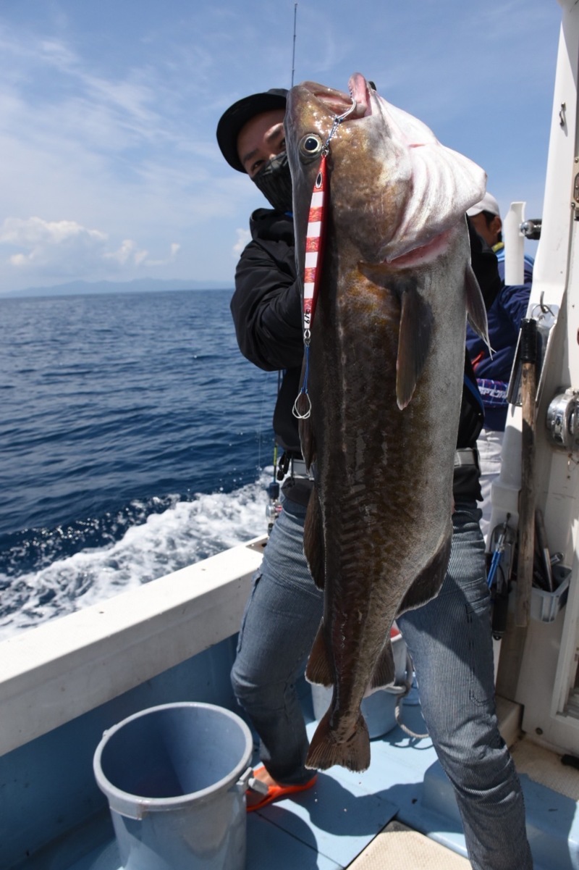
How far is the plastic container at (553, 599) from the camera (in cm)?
277.7
